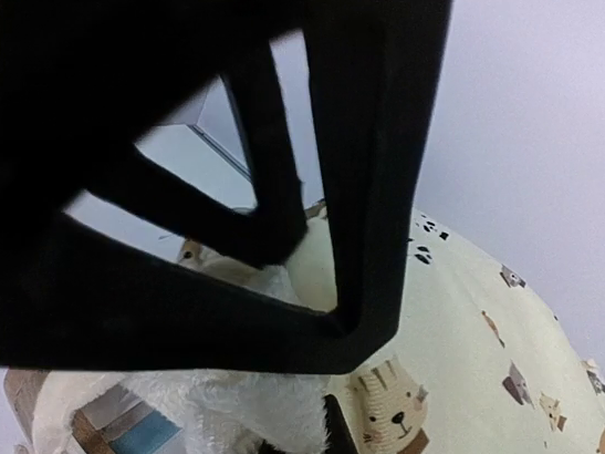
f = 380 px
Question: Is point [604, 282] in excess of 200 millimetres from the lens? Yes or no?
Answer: Yes

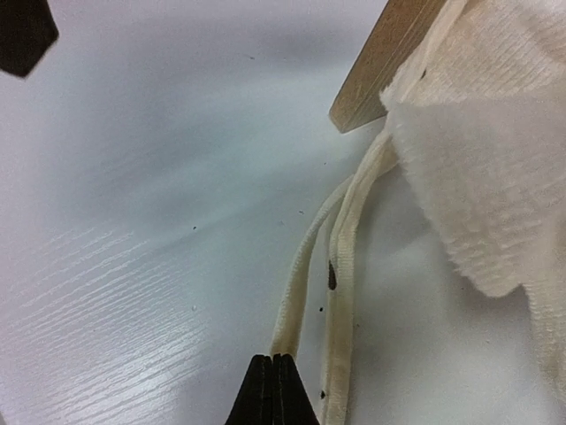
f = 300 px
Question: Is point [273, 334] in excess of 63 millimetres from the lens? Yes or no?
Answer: Yes

